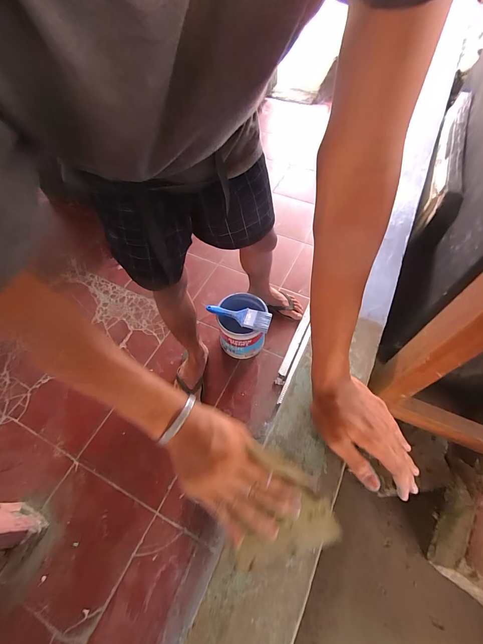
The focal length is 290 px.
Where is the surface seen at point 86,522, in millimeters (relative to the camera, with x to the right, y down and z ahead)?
(-477, 619, 887)

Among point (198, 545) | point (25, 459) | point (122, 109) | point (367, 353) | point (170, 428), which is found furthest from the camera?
point (25, 459)

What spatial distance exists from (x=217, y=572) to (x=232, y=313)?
2.508 feet

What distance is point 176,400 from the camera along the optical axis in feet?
1.130

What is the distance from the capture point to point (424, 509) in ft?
1.986

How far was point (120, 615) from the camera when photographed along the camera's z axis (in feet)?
2.532

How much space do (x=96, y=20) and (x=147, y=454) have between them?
1036 millimetres

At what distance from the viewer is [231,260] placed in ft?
4.842

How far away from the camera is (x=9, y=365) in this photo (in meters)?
1.145

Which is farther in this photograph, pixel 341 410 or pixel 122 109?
pixel 341 410

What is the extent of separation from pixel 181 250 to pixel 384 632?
2.698 feet

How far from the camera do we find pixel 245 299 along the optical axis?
42.14 inches

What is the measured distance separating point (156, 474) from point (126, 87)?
39.61 inches

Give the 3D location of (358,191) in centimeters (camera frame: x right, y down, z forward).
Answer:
(10.2, -11.4, 25.0)

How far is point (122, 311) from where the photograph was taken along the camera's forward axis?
128.6cm

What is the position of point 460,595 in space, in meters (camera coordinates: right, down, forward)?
(0.410, 0.513, 0.539)

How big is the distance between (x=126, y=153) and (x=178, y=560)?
101.2 centimetres

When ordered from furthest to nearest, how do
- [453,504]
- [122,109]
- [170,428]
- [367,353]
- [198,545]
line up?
[198,545], [453,504], [367,353], [170,428], [122,109]

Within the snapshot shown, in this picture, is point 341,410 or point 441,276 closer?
point 341,410

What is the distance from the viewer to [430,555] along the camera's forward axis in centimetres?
56.3

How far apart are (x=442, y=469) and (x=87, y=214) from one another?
176.3cm

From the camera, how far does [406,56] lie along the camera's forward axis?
19.4 centimetres

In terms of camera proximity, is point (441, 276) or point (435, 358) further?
point (441, 276)
